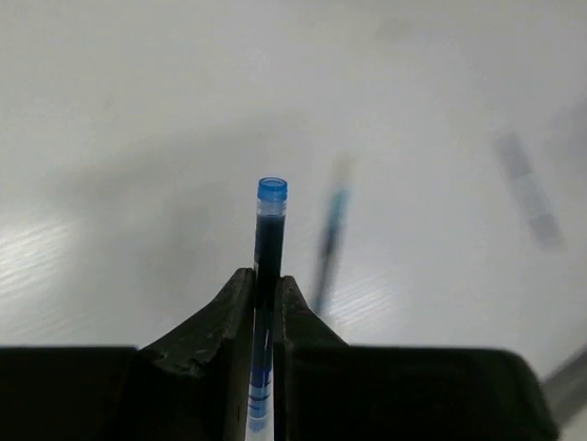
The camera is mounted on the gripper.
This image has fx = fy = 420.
Operator: Please report the distance between the lens and the spot at <566, 355>. Reply in plain English.
Robot: The distance between the lens and the spot at <566, 355> is 51.0 centimeters.
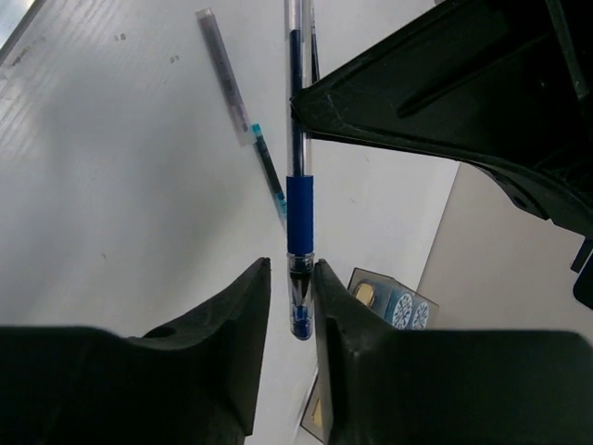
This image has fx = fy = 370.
Operator: Please report the distance between the lens and the spot at <168, 247>. Reply in plain English.
Robot: The distance between the lens and the spot at <168, 247> is 31.4 centimeters.
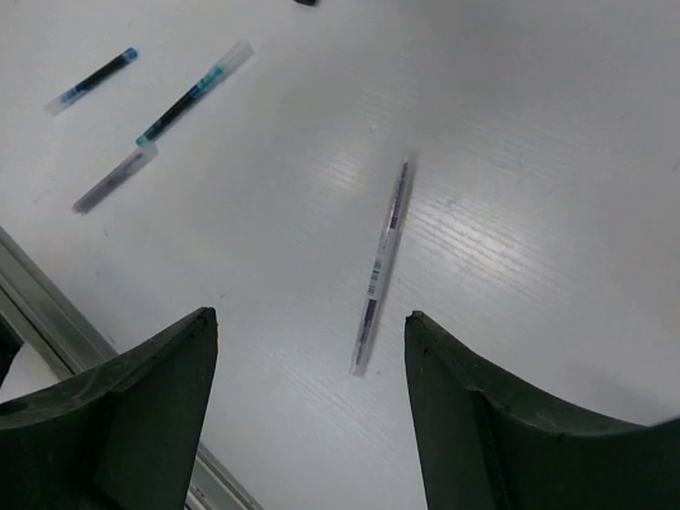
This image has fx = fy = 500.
Operator: Please report the distance between the lens and the spot at <242, 421>. Reply in plain English.
Robot: The distance between the lens and the spot at <242, 421> is 37.5 centimeters.
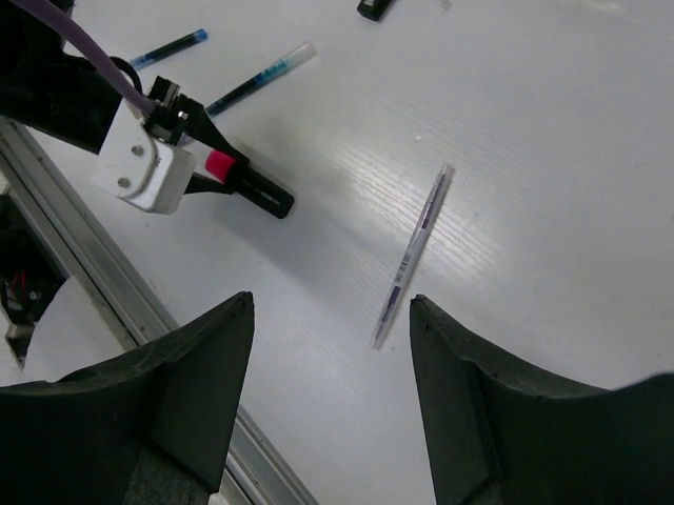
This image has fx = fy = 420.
Operator: Please report the distance between the lens and the spot at <622, 59>. Reply in plain English.
Robot: The distance between the lens and the spot at <622, 59> is 28.1 centimeters.
